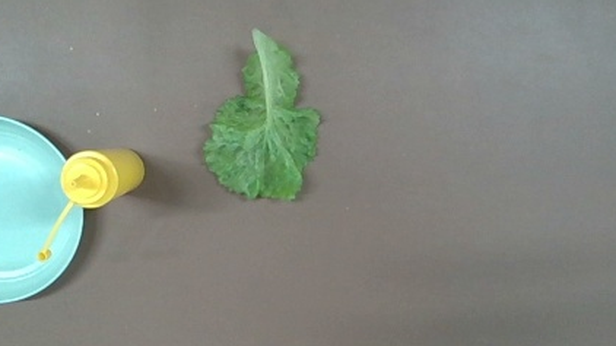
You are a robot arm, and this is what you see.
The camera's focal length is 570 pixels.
For someone standing behind the camera and facing the same way, is the green lettuce leaf located at column 266, row 135 to their right or left of the yellow mustard bottle located at column 101, row 178?
A) right B) left
A)

In a mirror-image copy of this picture, where would the green lettuce leaf located at column 266, row 135 be relative to the yellow mustard bottle located at column 101, row 178: right or left?
A) right B) left
B)

